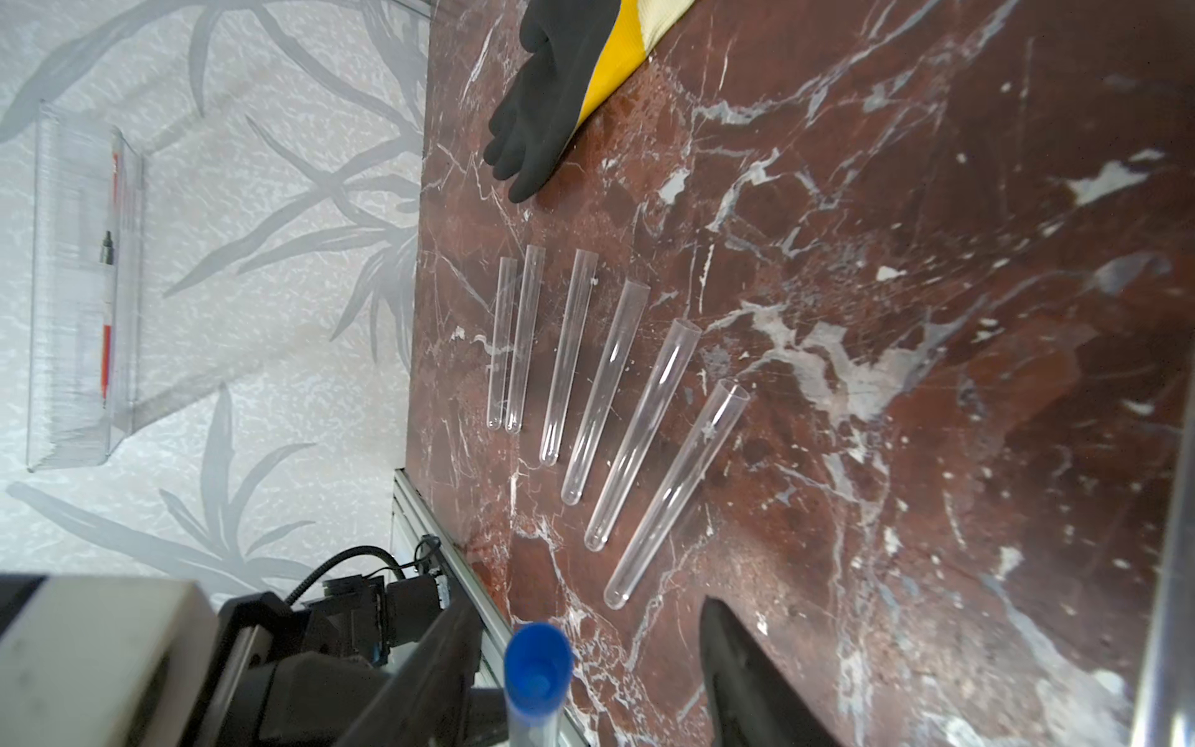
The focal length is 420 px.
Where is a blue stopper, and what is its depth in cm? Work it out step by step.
Location: (533, 647)
Edge pixels: (505, 670), (571, 670)
Size in the image = 571 − 505 = 66 px
Physical size ≈ 1.4 cm
Distance = focal length × physical size / size in the image = 420 × 1.4 / 66 = 8.9 cm
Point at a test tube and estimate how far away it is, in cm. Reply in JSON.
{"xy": [674, 356], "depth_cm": 22.7}
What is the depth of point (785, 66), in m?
0.180
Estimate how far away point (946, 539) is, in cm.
13.4
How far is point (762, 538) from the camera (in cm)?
18.5
